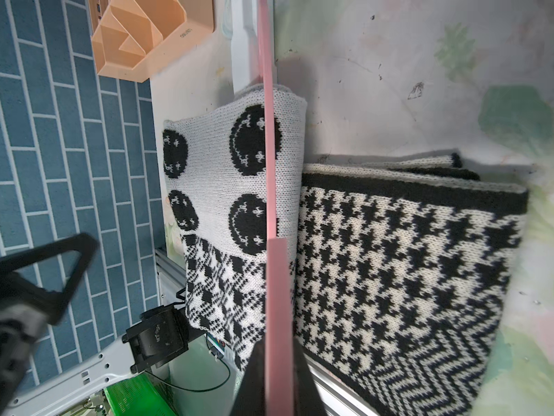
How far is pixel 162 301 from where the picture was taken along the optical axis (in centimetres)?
69.4

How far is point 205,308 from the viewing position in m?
0.324

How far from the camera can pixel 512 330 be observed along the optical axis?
17.2cm

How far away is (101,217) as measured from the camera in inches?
22.58

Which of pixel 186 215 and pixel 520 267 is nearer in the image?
pixel 520 267

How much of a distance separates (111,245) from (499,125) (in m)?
0.744

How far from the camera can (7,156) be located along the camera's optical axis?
0.446m

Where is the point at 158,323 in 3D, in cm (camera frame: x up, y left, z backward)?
(-18.1, 20.0, -38.1)

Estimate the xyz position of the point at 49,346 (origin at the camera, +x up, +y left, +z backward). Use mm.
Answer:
(-307, 545, -531)

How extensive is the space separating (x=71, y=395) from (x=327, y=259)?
39.1 centimetres

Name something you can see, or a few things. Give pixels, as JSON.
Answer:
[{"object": "pink hanger", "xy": [271, 162]}]

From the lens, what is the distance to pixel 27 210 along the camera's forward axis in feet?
1.559

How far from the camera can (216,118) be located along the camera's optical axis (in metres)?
0.250

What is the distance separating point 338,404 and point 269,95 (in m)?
0.323

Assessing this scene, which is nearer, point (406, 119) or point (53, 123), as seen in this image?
point (406, 119)

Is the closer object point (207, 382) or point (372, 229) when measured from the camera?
point (372, 229)

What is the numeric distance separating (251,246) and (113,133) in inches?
21.01

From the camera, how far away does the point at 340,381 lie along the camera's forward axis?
269mm
